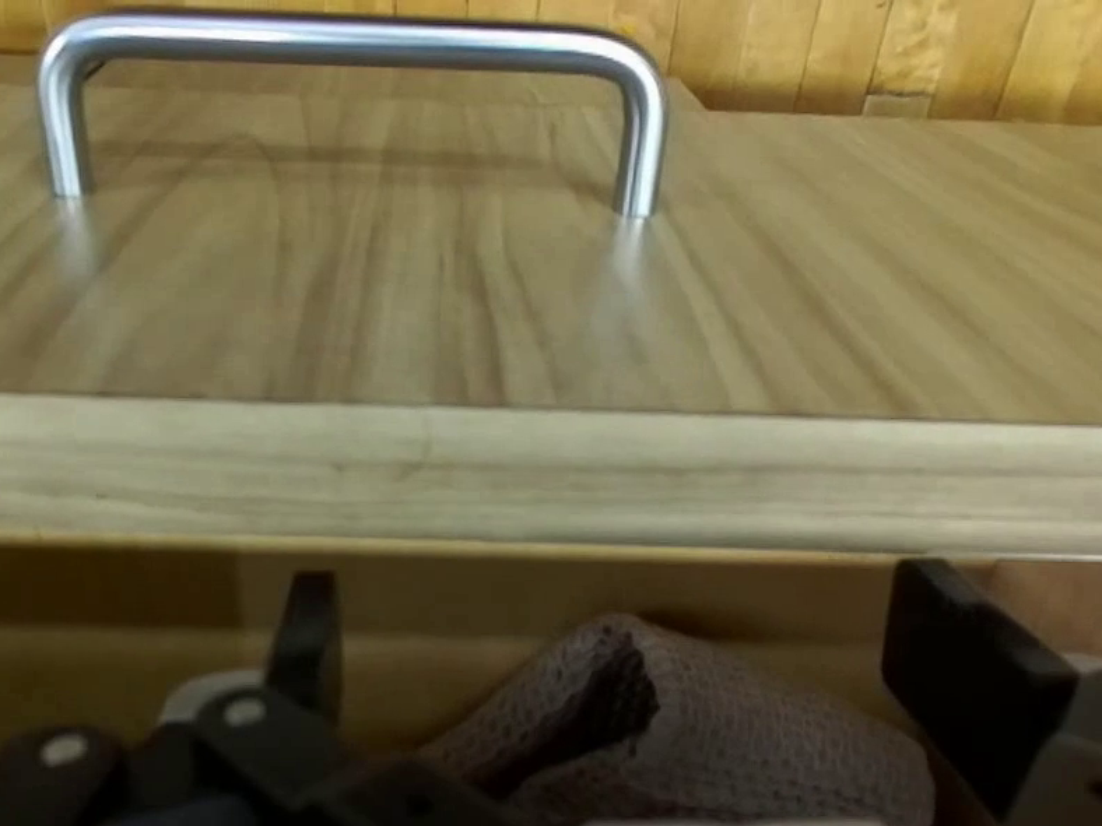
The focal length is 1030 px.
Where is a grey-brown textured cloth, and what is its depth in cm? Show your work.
Pixel: (632, 728)
Edge pixels: (459, 725), (881, 723)
Apparent size = sqrt((881 - 459)^2 + (725 - 723)^2) = 422 px
Actual size: about 12.2 cm
Depth = focal length * actual size / apparent size = 1030 * 12.2 / 422 = 29.8 cm
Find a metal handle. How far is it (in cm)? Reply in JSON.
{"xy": [304, 46], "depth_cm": 16.5}
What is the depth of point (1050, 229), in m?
0.190
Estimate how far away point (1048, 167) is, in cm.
22.3
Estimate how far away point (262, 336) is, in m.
0.138
